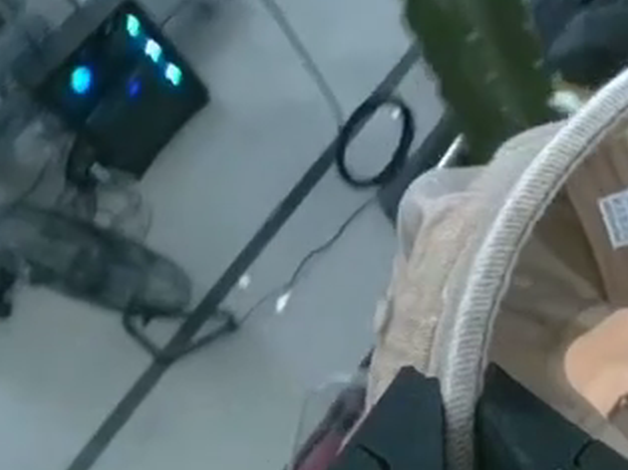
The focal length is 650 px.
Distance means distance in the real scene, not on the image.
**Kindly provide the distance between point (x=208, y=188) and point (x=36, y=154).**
90.5 cm

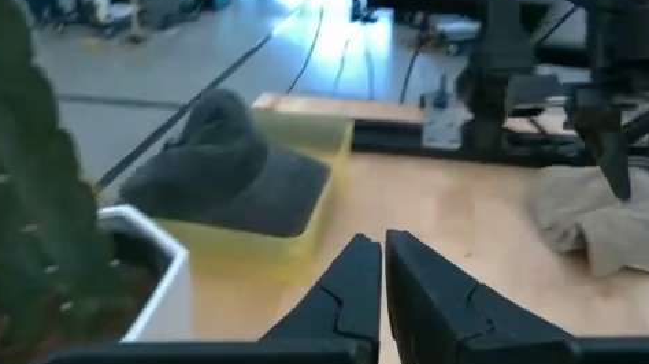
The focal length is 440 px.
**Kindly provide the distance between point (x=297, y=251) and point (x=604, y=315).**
28.9 cm

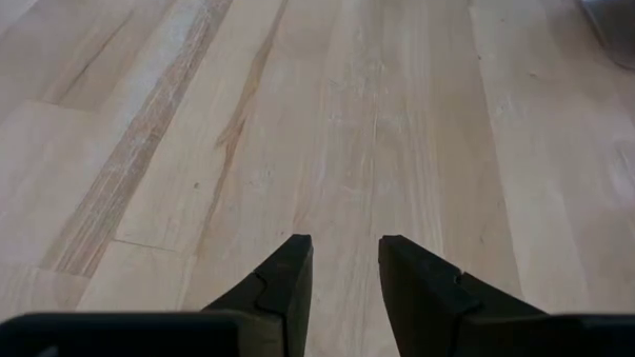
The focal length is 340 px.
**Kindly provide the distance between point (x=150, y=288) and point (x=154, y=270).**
0.9 cm

